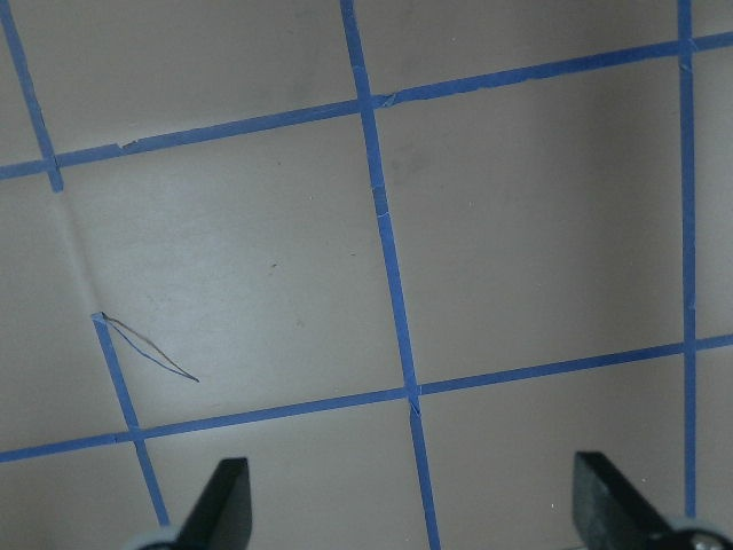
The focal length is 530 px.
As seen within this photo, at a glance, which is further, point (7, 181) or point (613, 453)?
point (613, 453)

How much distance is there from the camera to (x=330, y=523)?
497 mm

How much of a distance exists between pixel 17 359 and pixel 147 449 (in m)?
0.134

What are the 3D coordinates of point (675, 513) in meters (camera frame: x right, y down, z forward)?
(0.287, 0.224, 0.496)

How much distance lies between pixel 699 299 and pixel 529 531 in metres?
0.259

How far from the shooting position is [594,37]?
15.24 inches

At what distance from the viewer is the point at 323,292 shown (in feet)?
1.435

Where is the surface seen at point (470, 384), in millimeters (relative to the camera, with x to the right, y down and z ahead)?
(87, 94, 460)

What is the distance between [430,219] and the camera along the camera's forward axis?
0.422 metres

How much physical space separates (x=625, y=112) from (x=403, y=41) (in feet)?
0.576

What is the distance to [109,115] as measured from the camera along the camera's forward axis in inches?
15.74

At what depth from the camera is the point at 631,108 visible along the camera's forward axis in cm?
40.0

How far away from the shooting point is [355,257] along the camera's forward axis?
1.409 feet

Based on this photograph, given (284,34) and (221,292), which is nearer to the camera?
(284,34)

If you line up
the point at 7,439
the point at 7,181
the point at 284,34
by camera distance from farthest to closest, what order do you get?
the point at 7,439 → the point at 7,181 → the point at 284,34

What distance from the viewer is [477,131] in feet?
1.326

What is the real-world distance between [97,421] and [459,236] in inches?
13.84

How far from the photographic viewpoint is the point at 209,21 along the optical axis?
38.3cm

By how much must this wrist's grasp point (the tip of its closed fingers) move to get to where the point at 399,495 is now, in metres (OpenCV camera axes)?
(0.016, 0.145, 0.329)

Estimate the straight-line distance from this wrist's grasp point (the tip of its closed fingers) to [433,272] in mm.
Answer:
283

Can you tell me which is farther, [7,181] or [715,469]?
[715,469]

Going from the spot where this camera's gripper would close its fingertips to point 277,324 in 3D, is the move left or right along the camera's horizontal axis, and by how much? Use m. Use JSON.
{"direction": "left", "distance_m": 0.088}

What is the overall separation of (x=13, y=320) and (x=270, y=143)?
0.866ft

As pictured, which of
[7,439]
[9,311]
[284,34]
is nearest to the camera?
[284,34]

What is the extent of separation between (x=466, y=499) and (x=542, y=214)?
26.7 centimetres

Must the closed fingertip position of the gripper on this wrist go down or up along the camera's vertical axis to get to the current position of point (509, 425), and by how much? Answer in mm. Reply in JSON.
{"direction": "down", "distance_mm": 75}

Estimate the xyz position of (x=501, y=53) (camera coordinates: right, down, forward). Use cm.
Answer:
(9.7, -16.2, 39.0)
